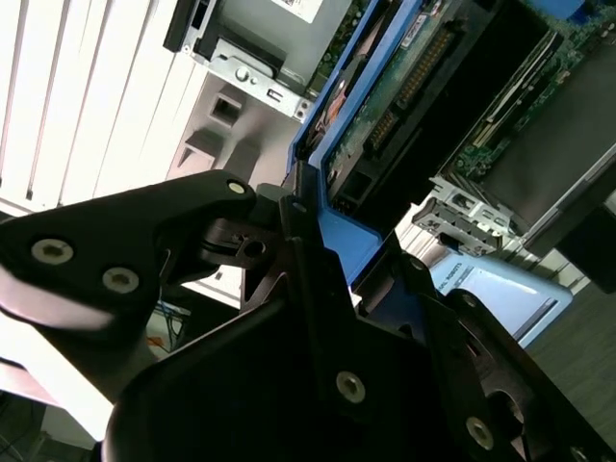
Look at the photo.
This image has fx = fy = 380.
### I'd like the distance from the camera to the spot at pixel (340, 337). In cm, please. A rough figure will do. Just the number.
7

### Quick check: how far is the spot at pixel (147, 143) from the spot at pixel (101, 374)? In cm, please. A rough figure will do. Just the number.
46

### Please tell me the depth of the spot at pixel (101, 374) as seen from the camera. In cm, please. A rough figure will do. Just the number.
6

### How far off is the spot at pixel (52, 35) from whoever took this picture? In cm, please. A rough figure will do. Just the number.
41

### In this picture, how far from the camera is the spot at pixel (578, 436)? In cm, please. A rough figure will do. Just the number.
9

